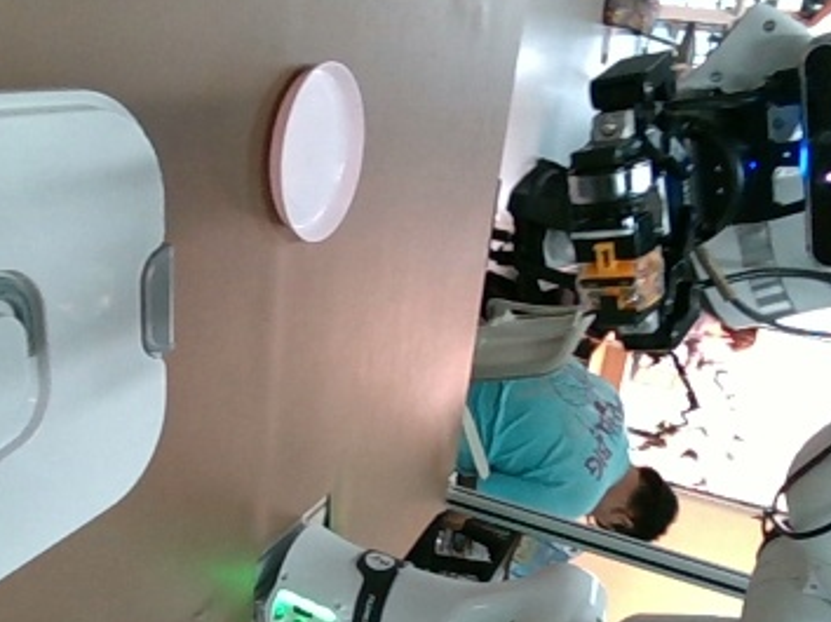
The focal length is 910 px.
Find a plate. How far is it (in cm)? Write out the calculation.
Pixel: (318, 125)
Edge pixels: (316, 66), (316, 240)
Apparent span = 240 - 66 = 174 px
True span ≈ 17.6 cm
Depth = focal length × true span / apparent span = 910 × 17.6 / 174 = 92.0 cm
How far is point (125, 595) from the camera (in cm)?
83.4
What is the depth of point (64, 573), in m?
0.748
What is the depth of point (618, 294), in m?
0.433
